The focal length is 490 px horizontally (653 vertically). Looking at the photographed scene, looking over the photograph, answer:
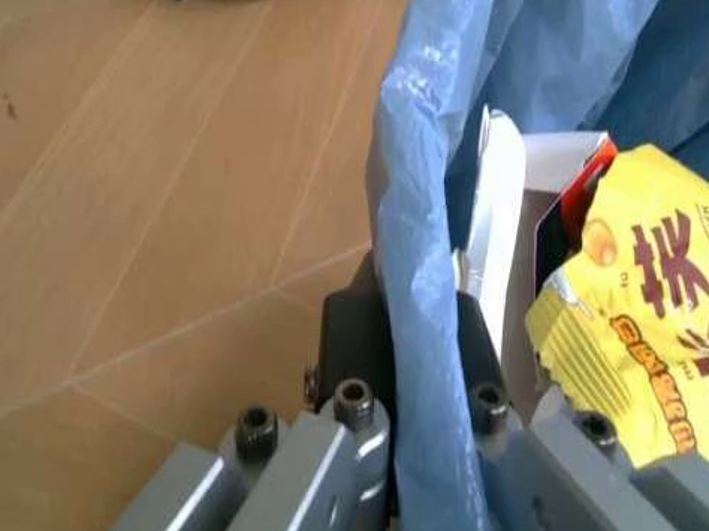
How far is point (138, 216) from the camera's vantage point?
0.524m

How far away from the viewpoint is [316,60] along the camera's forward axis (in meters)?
0.654

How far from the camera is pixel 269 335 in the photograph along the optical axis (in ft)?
1.603

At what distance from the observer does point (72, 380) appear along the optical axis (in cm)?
44.6

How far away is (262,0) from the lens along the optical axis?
68.7cm

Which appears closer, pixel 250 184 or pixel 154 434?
pixel 154 434

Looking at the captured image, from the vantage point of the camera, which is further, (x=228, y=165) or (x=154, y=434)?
(x=228, y=165)

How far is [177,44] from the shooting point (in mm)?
634

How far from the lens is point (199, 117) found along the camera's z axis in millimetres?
590

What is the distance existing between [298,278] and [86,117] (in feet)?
0.968

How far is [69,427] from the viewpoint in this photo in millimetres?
428

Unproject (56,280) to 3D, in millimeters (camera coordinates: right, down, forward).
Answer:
(-299, 11, 482)

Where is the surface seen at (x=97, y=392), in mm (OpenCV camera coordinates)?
(-237, 88, 444)

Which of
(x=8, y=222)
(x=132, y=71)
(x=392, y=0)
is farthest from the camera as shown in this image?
(x=392, y=0)

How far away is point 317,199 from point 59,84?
33.0 cm

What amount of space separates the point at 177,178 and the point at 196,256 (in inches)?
3.26

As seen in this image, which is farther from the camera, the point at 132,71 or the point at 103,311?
the point at 132,71

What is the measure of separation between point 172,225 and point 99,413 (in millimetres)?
164

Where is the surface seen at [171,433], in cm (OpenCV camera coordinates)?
(-16.7, 11.4, 43.8)

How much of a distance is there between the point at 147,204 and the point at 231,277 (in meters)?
0.117

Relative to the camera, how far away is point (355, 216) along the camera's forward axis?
0.561 metres

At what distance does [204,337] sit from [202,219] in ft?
0.353

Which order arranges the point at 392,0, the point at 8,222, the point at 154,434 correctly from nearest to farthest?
the point at 154,434 < the point at 8,222 < the point at 392,0
